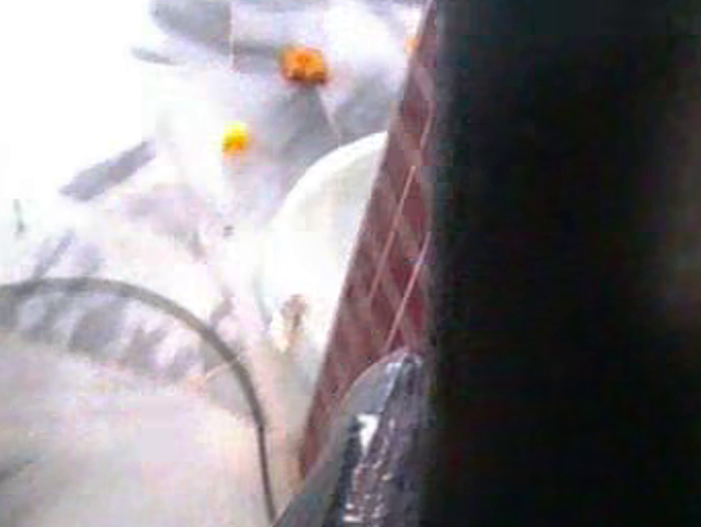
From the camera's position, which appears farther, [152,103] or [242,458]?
[152,103]

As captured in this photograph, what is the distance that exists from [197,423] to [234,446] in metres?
0.045

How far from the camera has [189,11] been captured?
1.416 metres

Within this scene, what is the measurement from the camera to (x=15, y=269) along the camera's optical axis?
0.966m

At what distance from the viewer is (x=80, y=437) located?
0.838m

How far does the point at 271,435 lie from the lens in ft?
2.865

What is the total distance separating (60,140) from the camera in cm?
112.8

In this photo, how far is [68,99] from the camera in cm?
119.3

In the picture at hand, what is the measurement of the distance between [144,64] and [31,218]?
362 mm

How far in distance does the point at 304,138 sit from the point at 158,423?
528 mm

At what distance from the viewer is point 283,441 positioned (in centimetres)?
86.9

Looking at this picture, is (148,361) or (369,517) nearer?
(369,517)

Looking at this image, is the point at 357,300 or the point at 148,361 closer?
the point at 357,300

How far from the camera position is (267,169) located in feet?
3.865

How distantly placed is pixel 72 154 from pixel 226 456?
1.561 feet

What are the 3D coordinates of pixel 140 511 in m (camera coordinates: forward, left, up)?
(0.794, 0.193, -0.231)

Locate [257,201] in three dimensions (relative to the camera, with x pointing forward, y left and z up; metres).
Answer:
(1.124, 0.118, 0.079)

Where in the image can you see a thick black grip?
(632, 228)
